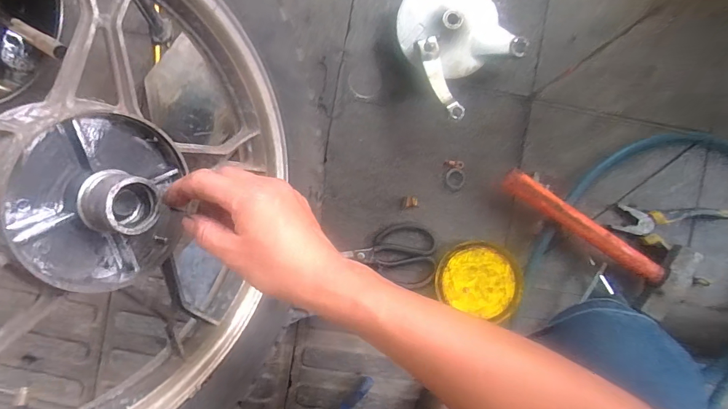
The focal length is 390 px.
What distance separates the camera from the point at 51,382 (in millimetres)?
605

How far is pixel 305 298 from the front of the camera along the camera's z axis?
0.863ft

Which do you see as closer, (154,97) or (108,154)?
(108,154)

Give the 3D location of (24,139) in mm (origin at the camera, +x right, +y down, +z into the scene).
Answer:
(-227, -43, 261)

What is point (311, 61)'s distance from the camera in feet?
1.961

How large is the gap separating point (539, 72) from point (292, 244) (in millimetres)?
526

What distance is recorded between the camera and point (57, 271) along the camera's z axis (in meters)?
0.299

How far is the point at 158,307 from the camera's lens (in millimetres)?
383

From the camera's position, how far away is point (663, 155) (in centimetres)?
61.8

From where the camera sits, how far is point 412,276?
0.593 metres

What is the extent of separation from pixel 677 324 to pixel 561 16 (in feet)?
1.959

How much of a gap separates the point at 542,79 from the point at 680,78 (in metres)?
0.236

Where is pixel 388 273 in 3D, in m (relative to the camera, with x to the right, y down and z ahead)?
(0.038, 0.105, 0.591)

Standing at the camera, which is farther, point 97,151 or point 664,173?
point 664,173

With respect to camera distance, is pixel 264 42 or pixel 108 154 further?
pixel 264 42

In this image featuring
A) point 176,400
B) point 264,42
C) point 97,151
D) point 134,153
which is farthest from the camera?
point 264,42

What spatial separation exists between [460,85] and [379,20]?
0.158m

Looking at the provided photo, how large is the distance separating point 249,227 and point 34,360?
23.51 inches

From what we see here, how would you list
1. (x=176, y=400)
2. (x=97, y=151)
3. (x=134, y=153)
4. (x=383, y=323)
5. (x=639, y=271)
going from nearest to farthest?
1. (x=383, y=323)
2. (x=97, y=151)
3. (x=134, y=153)
4. (x=176, y=400)
5. (x=639, y=271)

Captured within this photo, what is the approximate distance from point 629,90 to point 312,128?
0.506 metres

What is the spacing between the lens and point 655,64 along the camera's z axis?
62.8 cm

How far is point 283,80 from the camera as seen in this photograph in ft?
1.503

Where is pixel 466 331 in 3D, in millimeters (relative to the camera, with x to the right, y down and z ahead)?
(66, 82, 254)
